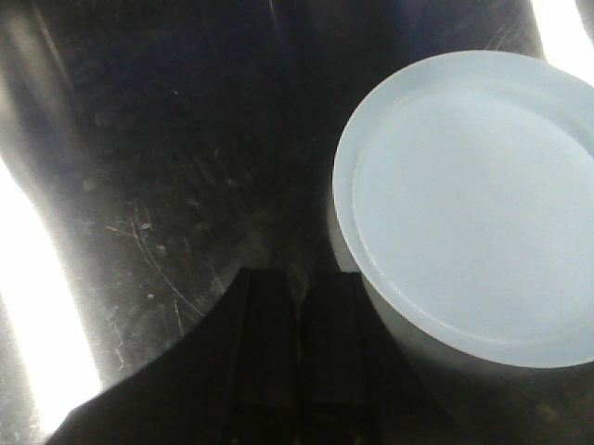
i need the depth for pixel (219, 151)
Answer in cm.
30.0cm.
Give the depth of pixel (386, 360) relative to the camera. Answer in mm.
80mm.
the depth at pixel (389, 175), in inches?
11.1in.
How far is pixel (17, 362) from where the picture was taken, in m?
0.240m.
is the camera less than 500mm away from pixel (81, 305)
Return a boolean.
True
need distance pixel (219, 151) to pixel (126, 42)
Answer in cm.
13.0cm.
